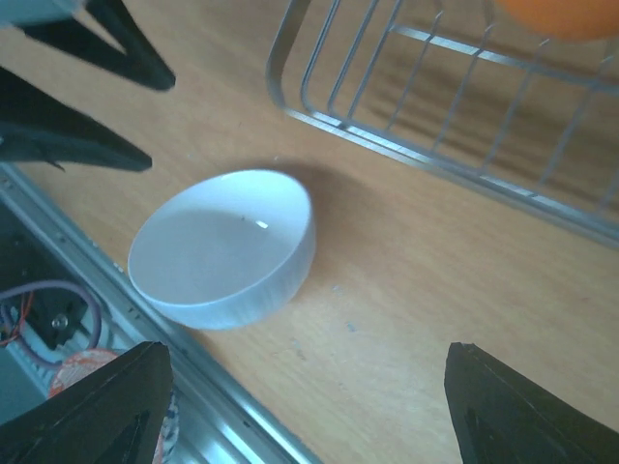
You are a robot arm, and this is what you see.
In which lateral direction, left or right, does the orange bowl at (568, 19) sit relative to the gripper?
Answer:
right
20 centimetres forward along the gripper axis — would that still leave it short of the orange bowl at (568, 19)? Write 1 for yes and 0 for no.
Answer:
0
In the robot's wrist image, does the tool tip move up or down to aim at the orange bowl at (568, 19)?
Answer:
up
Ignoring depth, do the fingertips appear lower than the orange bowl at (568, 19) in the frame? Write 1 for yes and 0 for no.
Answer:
1
